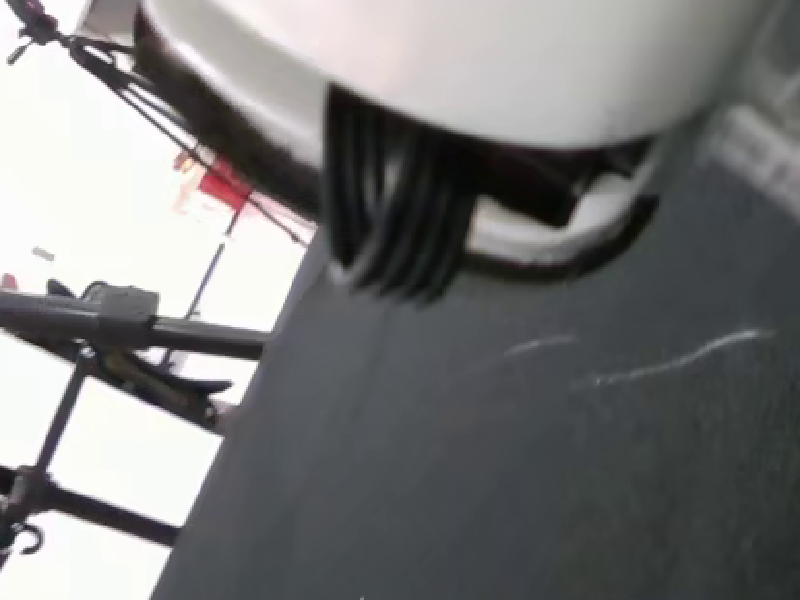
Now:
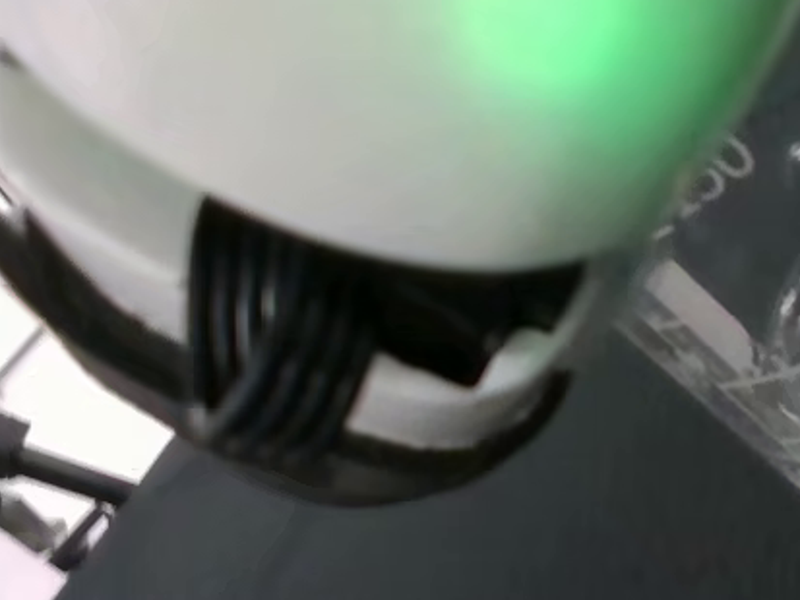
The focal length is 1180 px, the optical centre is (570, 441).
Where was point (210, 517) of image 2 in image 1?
[323, 336]
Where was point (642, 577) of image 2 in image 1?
[695, 229]
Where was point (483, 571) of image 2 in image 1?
[547, 288]
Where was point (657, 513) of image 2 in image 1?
[708, 159]
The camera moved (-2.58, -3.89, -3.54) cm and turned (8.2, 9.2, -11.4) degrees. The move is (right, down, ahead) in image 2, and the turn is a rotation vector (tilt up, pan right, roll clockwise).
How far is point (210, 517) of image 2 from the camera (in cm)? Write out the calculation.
In image 1: (323, 336)
Lens distortion: small
Without the rotation = (323, 336) rotated by (-8.2, -9.2, 11.4) degrees = (130, 435)
Disparity in y = 435 − 517 = -82 px
Pixels from centre = 435 − 441 = -6 px
Depth = (focal length × move down − pixels from centre × move ahead) / disparity = (1180 × (-3.89) − (-6) × (-3.54)) / (-82) = (-4590.2 − 21.24) / (-82) = -4611.44 / (-82) = 56.2 cm
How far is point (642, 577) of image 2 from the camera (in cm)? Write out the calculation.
In image 1: (695, 229)
Lens distortion: small
Without the rotation = (695, 229) rotated by (-8.2, -9.2, 11.4) degrees = (528, 410)
Disparity in y = 410 − 577 = -167 px
Pixels from centre = 410 − 441 = -31 px
Depth = (focal length × move down − pixels from centre × move ahead) / disparity = (1180 × (-3.89) − (-31) × (-3.54)) / (-167) = (-4590.2 − 109.74) / (-167) = -4699.94 / (-167) = 28.1 cm
